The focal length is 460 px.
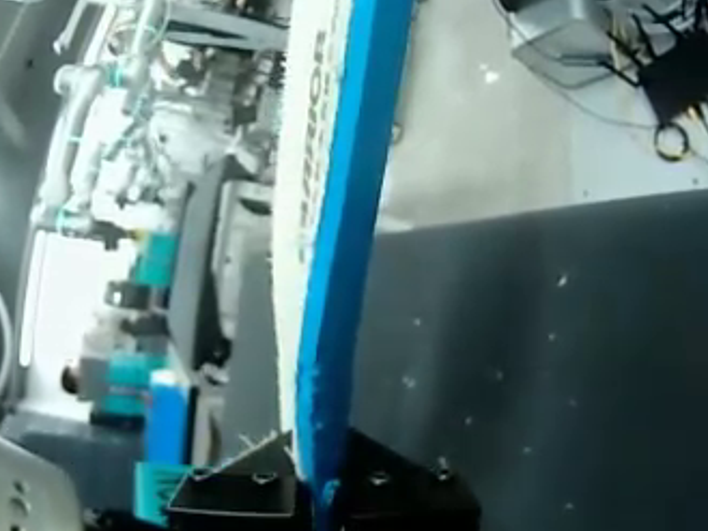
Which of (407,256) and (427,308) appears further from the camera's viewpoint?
(407,256)

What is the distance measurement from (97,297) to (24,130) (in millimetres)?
1905

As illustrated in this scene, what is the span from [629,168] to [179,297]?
5.652ft

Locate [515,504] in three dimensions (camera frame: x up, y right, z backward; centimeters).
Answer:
(-12.5, 8.7, -20.6)

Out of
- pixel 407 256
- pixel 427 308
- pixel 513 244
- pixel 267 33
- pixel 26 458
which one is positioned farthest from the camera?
pixel 267 33

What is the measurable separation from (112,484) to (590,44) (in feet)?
7.107

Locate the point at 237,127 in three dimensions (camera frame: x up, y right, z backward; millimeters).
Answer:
(1121, -929, -3492)

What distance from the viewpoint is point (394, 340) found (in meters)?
0.343

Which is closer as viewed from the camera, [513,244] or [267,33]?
[513,244]

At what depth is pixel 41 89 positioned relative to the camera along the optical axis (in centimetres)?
352.9

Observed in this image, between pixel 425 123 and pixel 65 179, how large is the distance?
1310 millimetres

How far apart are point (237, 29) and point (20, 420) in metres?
2.066

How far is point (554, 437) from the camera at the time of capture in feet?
0.649

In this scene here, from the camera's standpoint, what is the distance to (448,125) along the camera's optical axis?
1.539 meters

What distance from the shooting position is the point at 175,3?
166.7 cm

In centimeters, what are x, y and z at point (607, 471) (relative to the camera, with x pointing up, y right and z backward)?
(-9.1, 11.5, -16.6)

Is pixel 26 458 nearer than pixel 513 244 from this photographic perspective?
Yes

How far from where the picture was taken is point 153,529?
165 mm

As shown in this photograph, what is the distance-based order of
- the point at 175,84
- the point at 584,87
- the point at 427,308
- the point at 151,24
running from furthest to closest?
the point at 175,84 > the point at 151,24 > the point at 584,87 > the point at 427,308

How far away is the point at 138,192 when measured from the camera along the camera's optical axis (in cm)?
324.6

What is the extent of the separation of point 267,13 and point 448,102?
1166 millimetres

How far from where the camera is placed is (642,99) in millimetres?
801

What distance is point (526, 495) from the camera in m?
0.202
